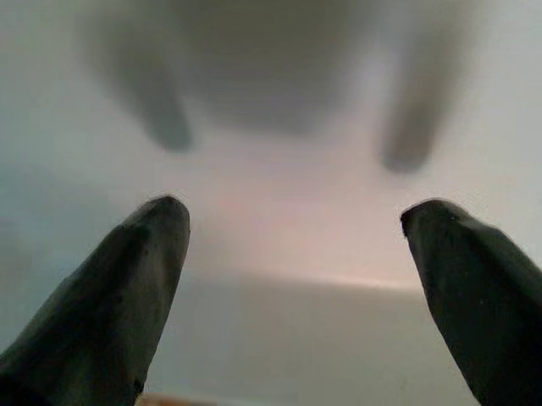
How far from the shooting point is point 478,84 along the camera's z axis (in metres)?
0.09

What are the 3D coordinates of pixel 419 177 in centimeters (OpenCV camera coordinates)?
(5.3, -0.9, 12.0)

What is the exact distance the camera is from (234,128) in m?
0.11

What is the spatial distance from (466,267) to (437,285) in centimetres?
1.4

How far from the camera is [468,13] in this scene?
8.0 cm

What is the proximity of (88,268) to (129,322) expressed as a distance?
0.01m

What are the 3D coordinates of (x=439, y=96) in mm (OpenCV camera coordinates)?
(49, -31, 98)

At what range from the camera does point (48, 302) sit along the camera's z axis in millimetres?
61

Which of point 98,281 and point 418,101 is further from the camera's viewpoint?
point 418,101

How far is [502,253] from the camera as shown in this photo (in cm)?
6.7

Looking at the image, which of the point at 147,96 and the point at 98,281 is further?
the point at 147,96

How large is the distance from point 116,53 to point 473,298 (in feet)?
0.37

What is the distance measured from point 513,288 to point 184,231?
3.11 inches

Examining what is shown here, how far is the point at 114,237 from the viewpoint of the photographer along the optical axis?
0.07 meters

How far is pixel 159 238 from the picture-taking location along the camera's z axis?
80 millimetres

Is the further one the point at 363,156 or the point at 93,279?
the point at 363,156

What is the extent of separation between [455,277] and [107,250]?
7.6cm

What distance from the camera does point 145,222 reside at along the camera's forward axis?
7.9cm

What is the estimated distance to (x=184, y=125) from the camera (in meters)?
0.12

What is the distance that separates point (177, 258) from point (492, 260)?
0.07 meters

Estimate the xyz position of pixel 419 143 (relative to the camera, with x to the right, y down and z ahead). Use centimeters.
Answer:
(4.9, -1.9, 11.1)
